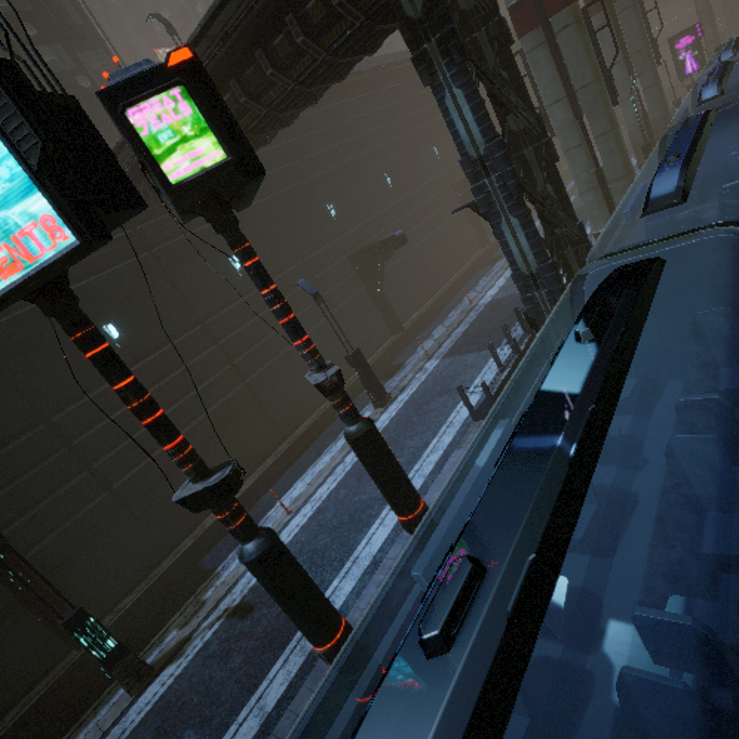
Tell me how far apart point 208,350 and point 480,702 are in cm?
1842

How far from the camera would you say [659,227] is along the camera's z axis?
840 centimetres

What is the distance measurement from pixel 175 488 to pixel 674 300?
1690 cm

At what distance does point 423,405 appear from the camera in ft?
54.6

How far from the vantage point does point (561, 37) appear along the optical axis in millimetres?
15990

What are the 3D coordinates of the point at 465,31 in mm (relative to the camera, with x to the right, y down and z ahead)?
(2384, -8338, 11324)

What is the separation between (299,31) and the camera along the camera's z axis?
1067cm

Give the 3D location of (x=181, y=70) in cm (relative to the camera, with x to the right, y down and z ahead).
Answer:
(-207, -333, 537)

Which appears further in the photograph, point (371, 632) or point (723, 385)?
point (371, 632)

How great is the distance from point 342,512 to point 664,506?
33.2 ft

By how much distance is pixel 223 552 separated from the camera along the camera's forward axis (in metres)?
15.3

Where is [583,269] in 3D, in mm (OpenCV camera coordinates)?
(5938, -2770, 12585)

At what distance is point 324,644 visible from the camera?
273 inches

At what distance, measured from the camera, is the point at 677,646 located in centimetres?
284

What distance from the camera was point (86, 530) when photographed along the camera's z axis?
618 inches

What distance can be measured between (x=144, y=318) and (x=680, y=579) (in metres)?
17.9

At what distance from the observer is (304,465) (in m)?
17.6

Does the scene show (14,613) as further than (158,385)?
No

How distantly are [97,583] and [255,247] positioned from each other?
13755 millimetres

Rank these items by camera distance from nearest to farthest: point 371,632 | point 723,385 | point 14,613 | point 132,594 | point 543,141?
1. point 723,385
2. point 371,632
3. point 543,141
4. point 14,613
5. point 132,594

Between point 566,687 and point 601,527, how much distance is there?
1.53m

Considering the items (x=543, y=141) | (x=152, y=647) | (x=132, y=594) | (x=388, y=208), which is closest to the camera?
(x=543, y=141)

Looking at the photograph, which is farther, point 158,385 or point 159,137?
point 158,385
